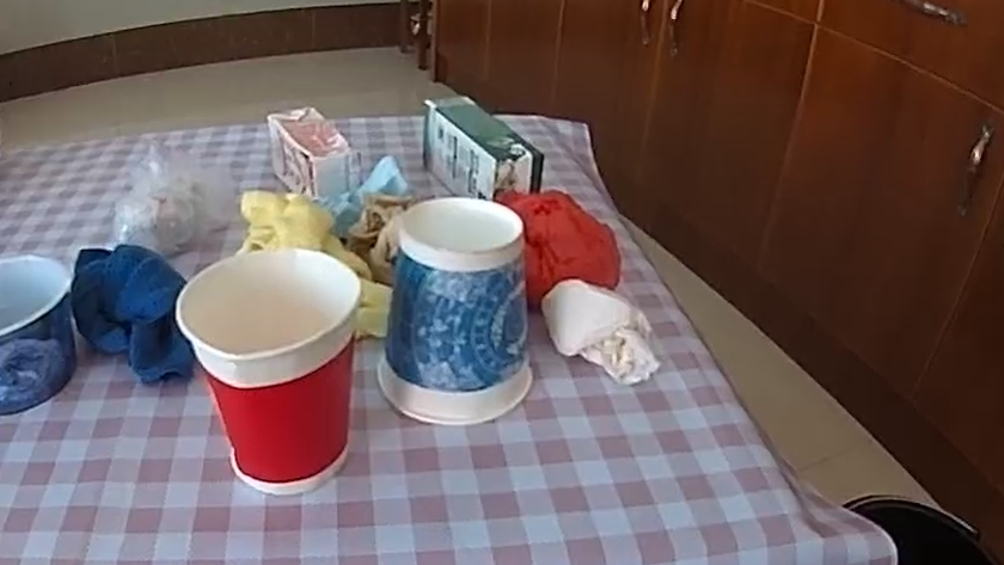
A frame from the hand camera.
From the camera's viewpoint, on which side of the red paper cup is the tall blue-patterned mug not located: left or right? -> Left.
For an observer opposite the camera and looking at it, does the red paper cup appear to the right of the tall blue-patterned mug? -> Yes.
